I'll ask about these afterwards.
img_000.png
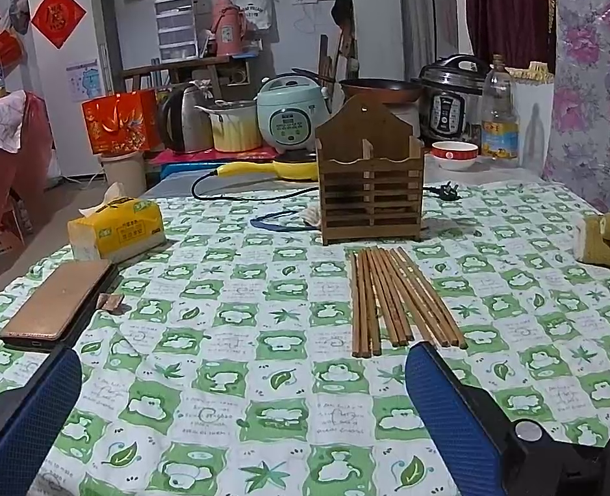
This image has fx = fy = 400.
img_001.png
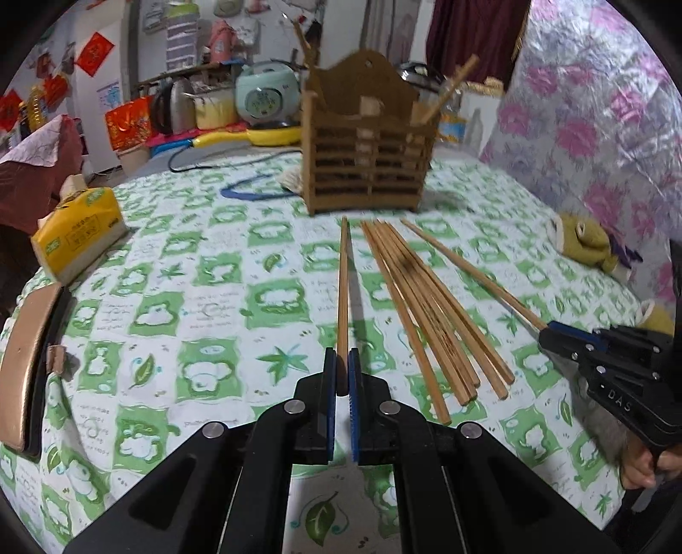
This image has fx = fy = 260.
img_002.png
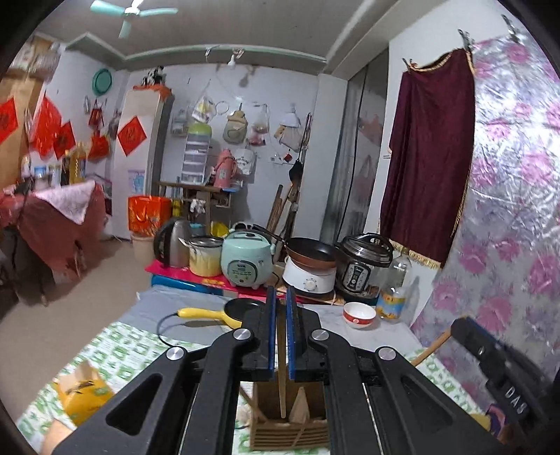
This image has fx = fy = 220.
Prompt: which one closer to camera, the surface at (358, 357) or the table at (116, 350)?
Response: surface at (358, 357)

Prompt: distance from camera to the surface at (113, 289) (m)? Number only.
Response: 1.218

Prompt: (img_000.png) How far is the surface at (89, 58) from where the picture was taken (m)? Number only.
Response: 2.098

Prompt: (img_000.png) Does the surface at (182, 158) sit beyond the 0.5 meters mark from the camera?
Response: yes

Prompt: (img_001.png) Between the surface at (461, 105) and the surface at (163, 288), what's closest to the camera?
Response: surface at (163, 288)

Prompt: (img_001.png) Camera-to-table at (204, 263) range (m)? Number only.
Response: 0.211

